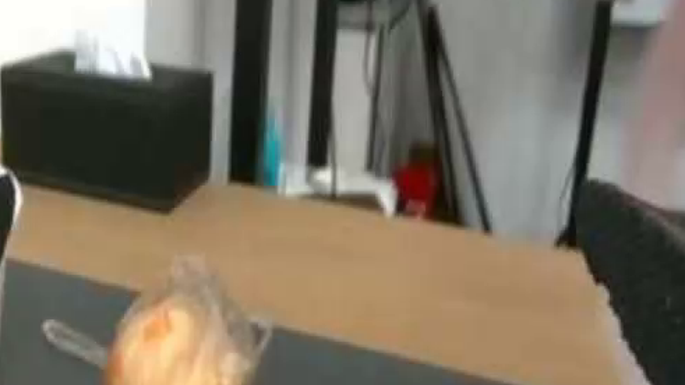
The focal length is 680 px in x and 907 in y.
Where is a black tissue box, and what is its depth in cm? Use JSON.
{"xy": [95, 136], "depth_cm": 69.9}
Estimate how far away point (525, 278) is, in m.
0.62
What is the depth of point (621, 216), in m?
0.11
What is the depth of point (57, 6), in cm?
83.5
